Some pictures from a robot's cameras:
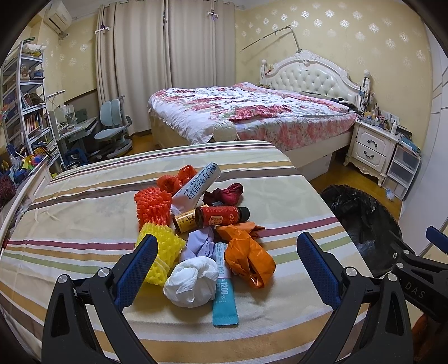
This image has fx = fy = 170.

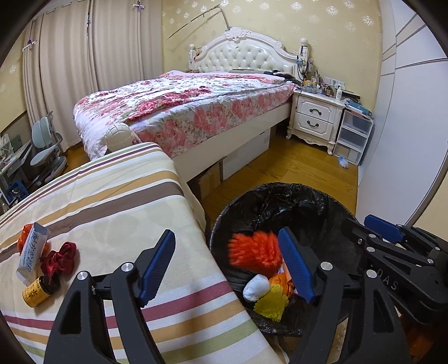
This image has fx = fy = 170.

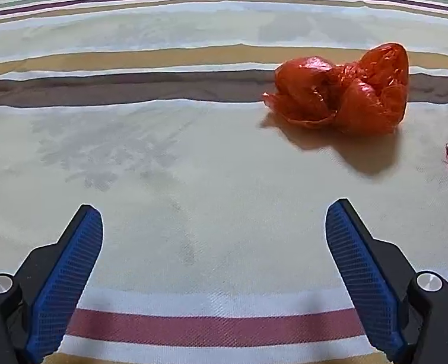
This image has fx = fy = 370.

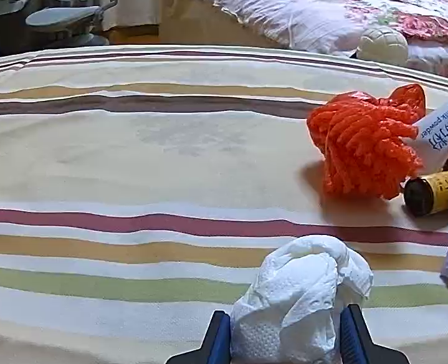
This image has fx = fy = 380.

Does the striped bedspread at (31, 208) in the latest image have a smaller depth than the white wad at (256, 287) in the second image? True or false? True
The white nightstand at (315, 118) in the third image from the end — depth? About 140cm
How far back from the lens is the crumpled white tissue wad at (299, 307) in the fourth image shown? About 10cm
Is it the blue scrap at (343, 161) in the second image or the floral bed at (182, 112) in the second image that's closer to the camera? The floral bed
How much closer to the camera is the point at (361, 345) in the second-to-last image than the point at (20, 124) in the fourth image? 16cm
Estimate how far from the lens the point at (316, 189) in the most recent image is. About 22cm
